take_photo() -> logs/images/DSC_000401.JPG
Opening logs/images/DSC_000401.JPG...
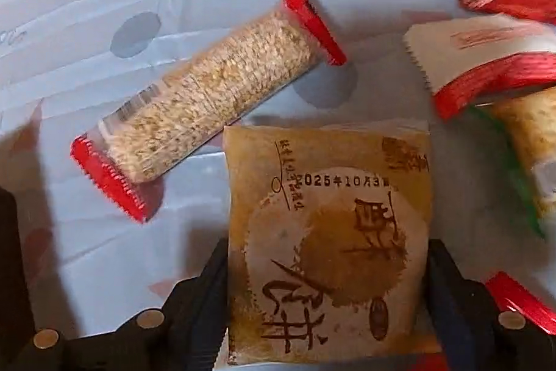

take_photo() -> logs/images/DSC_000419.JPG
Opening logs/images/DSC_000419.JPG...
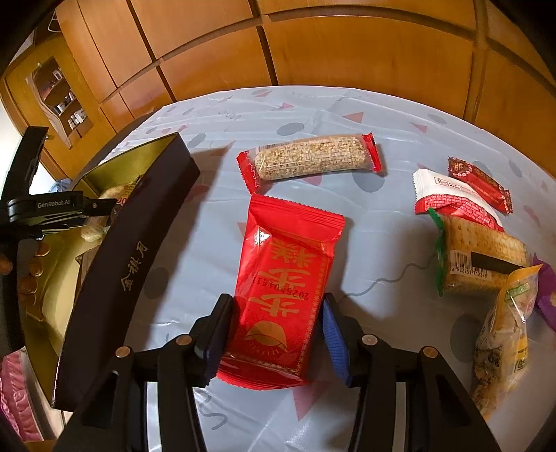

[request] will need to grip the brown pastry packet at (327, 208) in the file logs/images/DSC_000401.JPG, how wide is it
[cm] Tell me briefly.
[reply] Best guess: 5.7 cm.
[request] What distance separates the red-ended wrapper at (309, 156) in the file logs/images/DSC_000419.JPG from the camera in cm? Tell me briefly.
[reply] The red-ended wrapper at (309, 156) in the file logs/images/DSC_000419.JPG sits about 15.5 cm away.
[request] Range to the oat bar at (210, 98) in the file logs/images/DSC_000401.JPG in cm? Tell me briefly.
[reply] Approximately 13.2 cm.
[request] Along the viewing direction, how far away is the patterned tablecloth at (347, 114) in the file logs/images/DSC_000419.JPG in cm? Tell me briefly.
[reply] 21.7 cm.
